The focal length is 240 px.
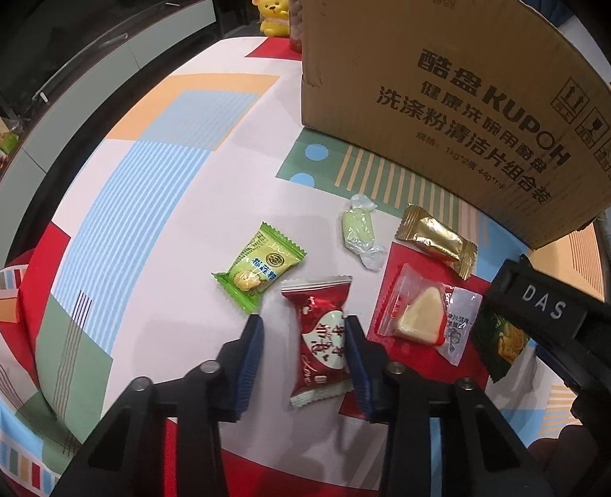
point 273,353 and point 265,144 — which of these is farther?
point 265,144

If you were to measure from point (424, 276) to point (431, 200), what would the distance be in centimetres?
5.9

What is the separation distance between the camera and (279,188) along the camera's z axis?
0.157 metres

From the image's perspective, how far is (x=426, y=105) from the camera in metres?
0.110

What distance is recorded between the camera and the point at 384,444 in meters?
0.099

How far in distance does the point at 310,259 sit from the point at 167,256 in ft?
0.299

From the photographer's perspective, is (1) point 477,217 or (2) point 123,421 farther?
(1) point 477,217

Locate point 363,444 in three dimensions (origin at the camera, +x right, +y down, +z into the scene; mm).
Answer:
(33, 108, 99)

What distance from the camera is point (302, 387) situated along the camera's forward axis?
0.108 metres

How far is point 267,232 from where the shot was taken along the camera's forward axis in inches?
5.35

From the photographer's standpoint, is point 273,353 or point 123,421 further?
point 273,353

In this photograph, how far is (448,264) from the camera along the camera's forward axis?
13.5 cm

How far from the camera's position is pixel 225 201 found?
153 mm

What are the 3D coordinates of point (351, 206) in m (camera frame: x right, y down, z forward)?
(0.029, -0.026, 0.150)

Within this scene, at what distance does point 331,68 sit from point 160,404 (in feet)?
0.598

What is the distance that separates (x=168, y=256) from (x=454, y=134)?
0.193m

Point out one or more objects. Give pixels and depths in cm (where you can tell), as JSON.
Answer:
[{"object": "green candy", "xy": [260, 266], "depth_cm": 12.4}, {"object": "clear cheese wedge packet", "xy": [420, 315]}, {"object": "patterned tablecloth", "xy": [147, 181], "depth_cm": 16.2}, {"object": "pale green sweet", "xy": [359, 232], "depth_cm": 13.6}, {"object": "red candy packet", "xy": [321, 340], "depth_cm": 11.0}, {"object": "cardboard box", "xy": [443, 90], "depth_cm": 9.4}]

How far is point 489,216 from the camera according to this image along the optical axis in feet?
0.502
